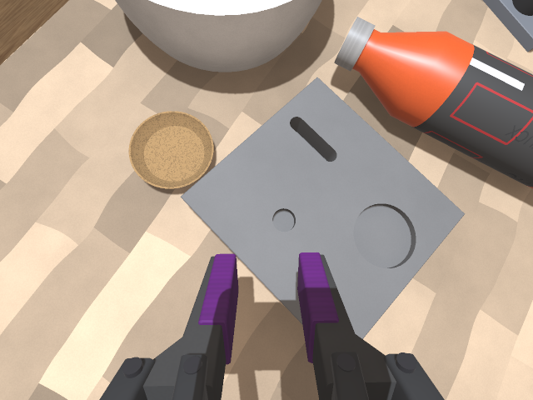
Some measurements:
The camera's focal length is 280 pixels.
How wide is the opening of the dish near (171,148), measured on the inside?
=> Approximately 5.2cm.
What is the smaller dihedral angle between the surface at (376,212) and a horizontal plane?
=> Approximately 0°.
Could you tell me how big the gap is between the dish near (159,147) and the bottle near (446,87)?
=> Approximately 9.8cm.
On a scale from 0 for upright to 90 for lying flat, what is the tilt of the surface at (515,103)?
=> Approximately 66°.
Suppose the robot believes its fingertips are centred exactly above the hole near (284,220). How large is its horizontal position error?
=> Approximately 3.2cm.
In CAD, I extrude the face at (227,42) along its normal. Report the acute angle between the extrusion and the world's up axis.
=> Approximately 83°.
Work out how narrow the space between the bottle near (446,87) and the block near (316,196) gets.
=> Approximately 1.7cm.
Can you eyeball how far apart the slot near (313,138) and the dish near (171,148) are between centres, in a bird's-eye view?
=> Approximately 9.2cm.
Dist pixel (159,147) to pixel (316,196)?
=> Approximately 11.0cm.
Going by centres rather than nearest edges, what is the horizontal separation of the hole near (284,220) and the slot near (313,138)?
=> Approximately 5.6cm.
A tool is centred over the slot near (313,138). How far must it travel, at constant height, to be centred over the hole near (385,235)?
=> Approximately 7.5cm.
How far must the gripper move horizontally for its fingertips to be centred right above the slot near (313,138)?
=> Approximately 8.8cm.
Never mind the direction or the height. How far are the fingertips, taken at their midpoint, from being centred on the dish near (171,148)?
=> Approximately 9.6cm.
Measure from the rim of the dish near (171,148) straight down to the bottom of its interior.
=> Approximately 0.8cm.
